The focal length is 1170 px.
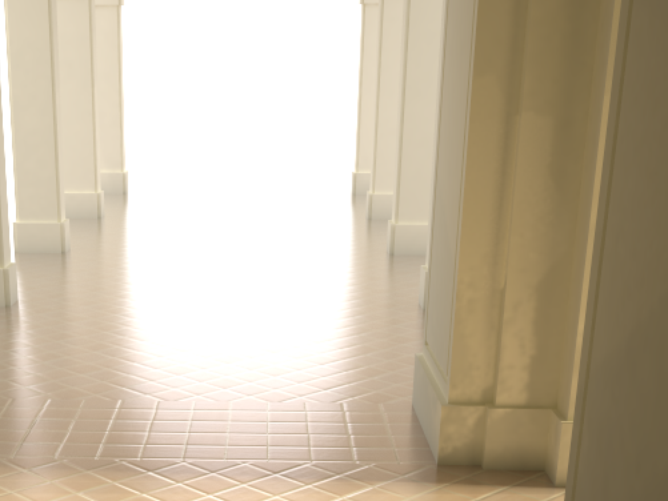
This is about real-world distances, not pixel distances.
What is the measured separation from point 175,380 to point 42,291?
14.6 ft

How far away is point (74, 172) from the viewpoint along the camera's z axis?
20396mm

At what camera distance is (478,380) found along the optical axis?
7996mm

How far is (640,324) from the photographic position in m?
4.08

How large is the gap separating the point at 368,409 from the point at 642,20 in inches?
213

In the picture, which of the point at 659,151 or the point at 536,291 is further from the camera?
the point at 536,291

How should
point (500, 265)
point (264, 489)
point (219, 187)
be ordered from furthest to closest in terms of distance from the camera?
point (219, 187)
point (500, 265)
point (264, 489)

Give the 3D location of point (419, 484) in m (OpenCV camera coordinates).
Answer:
(0.57, 1.51, 7.62)

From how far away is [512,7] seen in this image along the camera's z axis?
25.1 ft

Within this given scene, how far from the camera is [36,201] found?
16.6 metres

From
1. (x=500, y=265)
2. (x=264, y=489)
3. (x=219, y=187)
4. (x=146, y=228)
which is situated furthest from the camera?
(x=219, y=187)

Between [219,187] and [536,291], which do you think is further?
[219,187]

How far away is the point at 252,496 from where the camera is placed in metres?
7.28

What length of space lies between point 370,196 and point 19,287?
26.5 feet

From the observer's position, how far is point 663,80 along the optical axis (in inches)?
160

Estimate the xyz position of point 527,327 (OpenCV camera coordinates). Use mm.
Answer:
(1253, 510, 7857)

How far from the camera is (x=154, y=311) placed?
1288 centimetres

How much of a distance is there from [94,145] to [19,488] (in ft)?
44.8

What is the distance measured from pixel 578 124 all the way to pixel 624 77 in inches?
127

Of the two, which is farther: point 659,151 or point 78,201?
point 78,201

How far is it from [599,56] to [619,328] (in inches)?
139

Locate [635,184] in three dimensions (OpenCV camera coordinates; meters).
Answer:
(1.02, -0.20, 4.26)

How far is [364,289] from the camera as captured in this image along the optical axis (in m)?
14.4
